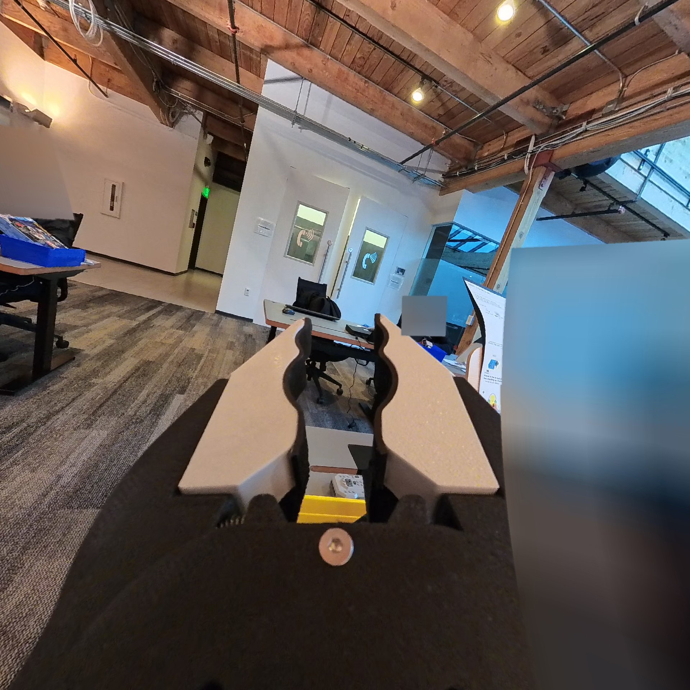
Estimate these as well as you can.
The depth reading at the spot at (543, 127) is three hundred three centimetres.
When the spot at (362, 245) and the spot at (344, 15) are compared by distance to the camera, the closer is the spot at (344, 15).
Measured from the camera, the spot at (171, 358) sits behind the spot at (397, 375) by two hundred forty-five centimetres.
